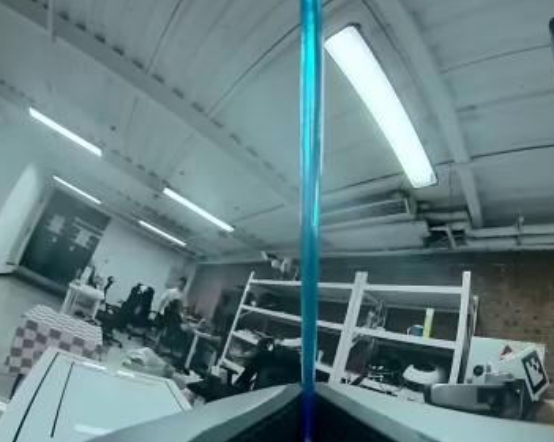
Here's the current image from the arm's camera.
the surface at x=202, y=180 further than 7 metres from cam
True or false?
false
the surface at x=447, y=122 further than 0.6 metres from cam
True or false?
true
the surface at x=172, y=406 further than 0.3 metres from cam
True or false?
true
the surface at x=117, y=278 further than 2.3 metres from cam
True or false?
true
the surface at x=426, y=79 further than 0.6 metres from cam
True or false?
true
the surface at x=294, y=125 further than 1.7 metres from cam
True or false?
true
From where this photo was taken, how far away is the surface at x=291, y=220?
~3.78 metres
